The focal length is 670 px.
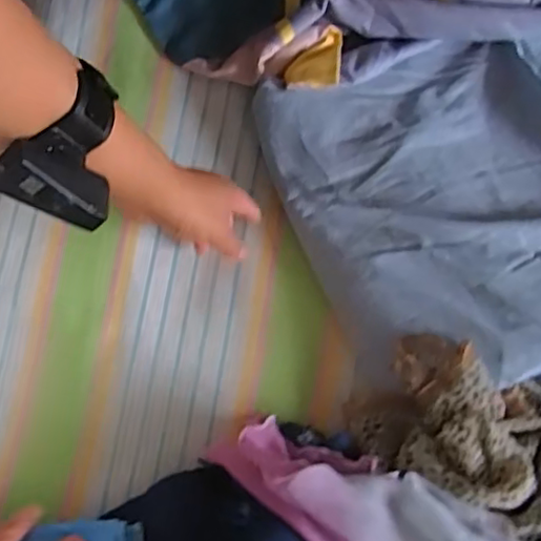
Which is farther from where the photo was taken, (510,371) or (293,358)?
(293,358)

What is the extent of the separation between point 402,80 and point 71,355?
16.14 inches

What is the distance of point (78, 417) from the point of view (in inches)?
23.67

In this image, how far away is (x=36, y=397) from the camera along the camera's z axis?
606 mm

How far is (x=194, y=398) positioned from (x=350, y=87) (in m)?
0.321

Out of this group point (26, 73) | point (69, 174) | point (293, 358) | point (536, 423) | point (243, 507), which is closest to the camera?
point (26, 73)

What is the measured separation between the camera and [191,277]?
619 millimetres

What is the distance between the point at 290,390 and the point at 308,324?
0.064 m

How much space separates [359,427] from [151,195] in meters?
0.278

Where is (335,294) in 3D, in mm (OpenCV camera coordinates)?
(57, 22, 620)

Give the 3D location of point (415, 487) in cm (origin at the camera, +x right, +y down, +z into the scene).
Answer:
(11.1, 17.0, 54.0)

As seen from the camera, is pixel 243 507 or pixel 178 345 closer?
pixel 243 507

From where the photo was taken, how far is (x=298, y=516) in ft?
1.705

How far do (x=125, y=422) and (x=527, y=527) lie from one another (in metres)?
0.343

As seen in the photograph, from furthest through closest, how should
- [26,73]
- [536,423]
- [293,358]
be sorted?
[293,358] → [536,423] → [26,73]

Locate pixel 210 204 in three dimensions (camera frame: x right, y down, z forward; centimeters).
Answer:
(-4.8, -5.2, 52.0)

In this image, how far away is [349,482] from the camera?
52.7 centimetres

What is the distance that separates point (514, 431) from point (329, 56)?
366 mm

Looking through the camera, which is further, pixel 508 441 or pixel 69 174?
pixel 508 441

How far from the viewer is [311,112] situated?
2.037 feet

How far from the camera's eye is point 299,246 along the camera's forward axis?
626 millimetres

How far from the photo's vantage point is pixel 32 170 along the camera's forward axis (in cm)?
35.5

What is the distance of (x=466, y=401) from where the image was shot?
0.567 meters
